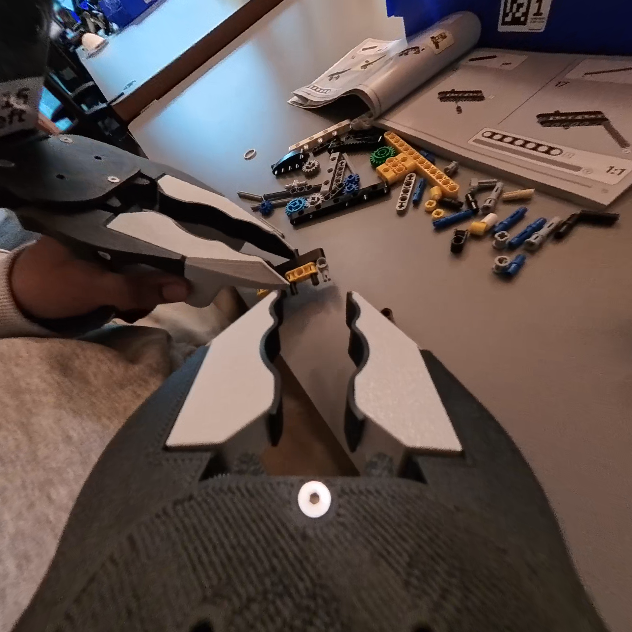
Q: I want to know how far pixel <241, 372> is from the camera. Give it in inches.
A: 3.2 in from the camera.
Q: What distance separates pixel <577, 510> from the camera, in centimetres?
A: 10.3 cm.
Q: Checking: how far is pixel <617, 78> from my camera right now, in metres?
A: It's roughly 0.183 m from the lens.
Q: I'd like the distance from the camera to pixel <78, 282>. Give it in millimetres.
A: Depth: 168 mm.
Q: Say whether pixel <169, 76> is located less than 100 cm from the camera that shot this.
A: Yes.
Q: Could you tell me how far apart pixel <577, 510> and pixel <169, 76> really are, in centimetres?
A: My estimate is 88.3 cm.
